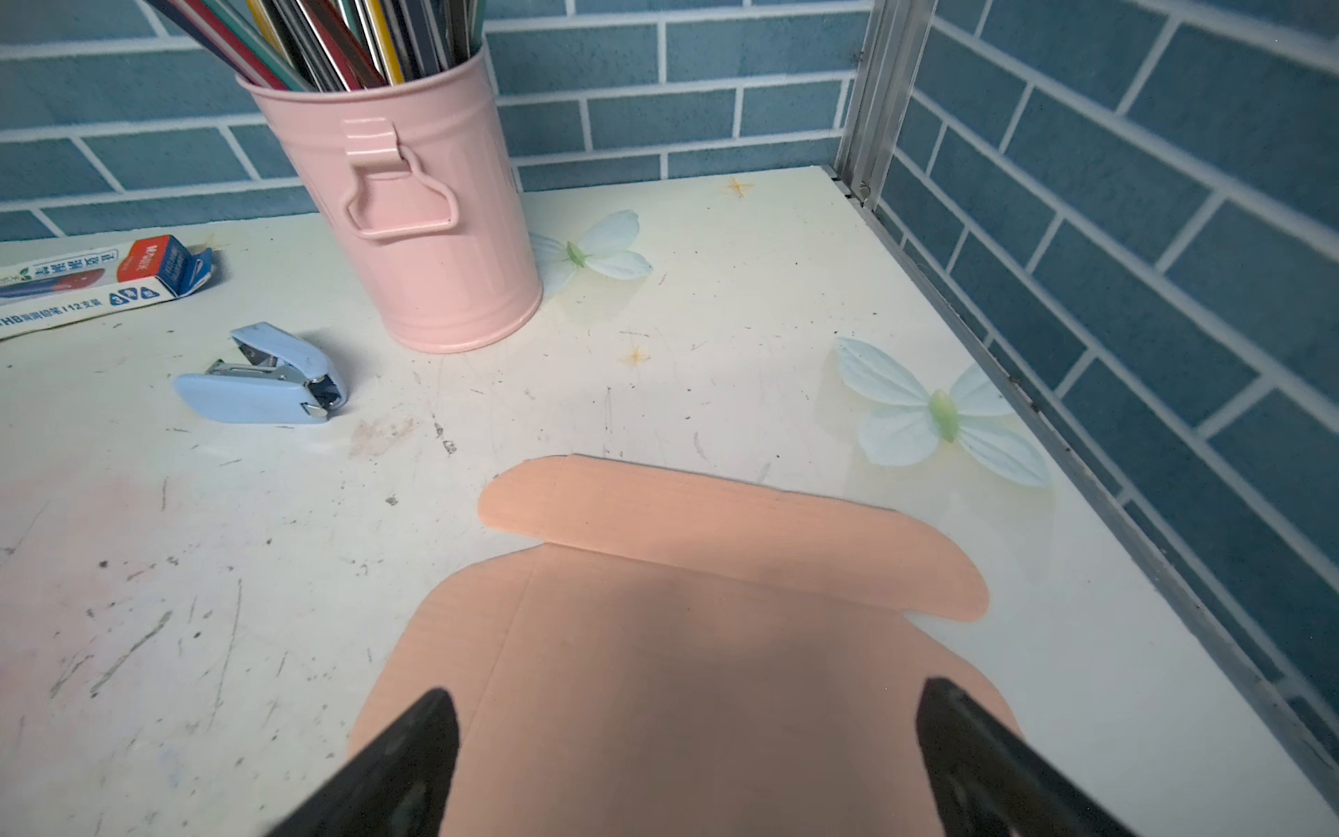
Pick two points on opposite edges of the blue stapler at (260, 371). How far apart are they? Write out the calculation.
Physical size ≈ 4.7 cm
Opposite edges: (260, 422), (261, 322)
Apparent size = √((261 - 260)² + (422 - 322)²) = 100 px
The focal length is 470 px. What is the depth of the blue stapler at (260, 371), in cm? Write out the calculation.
Depth = focal length × physical size / apparent size = 470 × 4.7 / 100 = 22.1 cm
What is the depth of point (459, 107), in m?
0.193
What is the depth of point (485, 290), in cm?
24.6
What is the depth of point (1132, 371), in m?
0.248
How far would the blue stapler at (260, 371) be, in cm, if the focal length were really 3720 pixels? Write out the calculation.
Depth = focal length × physical size / apparent size = 3720 × 4.7 / 100 = 174.8 cm
